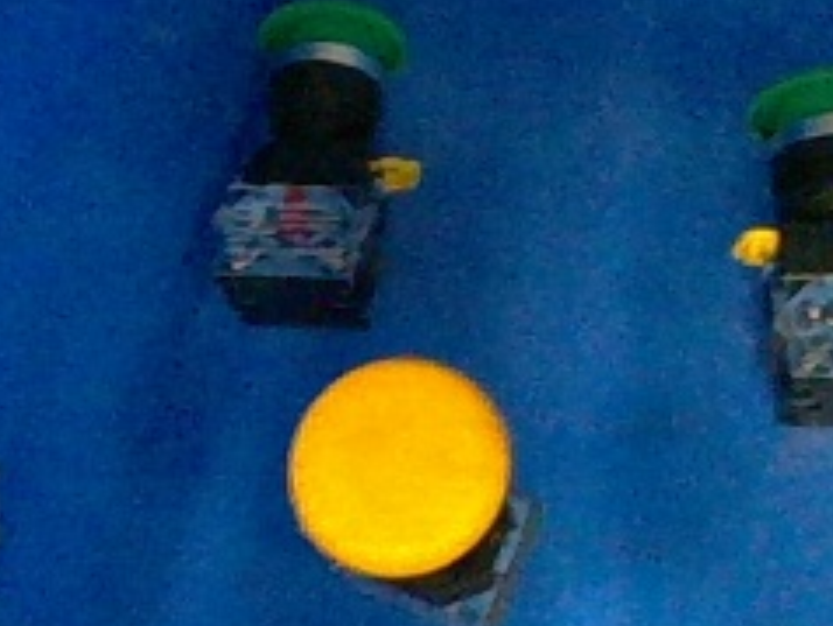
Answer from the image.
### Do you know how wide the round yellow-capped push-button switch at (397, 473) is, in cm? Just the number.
3.9

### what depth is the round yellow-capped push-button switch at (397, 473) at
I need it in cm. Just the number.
24.1

